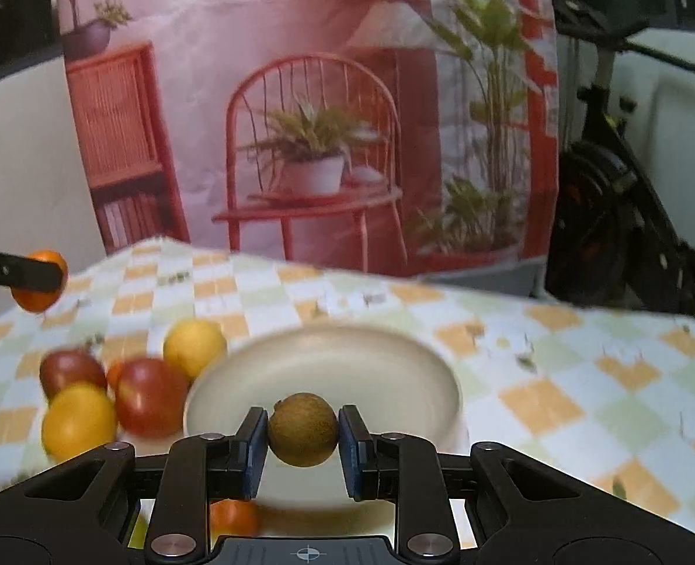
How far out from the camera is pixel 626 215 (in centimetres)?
103.1

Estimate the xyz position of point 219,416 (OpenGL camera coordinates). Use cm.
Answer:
(-9.5, -10.0, -30.5)

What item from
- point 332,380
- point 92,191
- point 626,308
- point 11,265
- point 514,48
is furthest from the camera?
point 626,308

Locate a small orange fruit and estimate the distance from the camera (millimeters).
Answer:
[236,517], 204 millimeters

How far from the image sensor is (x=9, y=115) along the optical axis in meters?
0.947

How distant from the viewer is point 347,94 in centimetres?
94.5

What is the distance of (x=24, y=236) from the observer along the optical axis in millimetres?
1096

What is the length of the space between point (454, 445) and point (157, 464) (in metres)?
0.236

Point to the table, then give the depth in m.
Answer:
[586, 404], 0.300 m

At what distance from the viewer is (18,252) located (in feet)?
3.616

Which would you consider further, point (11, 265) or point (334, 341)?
point (334, 341)

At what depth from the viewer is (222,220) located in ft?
3.232

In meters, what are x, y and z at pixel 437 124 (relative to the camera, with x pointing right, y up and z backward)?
(0.231, 0.395, -1.032)

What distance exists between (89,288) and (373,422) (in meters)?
0.491

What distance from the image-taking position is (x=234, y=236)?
101.2 cm

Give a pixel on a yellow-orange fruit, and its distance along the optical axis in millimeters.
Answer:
(81, 421), 251 millimeters

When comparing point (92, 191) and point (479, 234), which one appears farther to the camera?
point (479, 234)

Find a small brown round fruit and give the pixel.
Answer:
(303,430)

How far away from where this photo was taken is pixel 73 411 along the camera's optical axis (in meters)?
0.251

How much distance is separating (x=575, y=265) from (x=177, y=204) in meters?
1.165

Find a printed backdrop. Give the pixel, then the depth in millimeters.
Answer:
(312, 81), 911 millimeters

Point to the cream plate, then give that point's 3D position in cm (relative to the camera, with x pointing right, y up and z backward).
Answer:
(382, 368), at (2.9, -7.0, -35.3)

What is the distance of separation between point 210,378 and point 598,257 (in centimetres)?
121.4
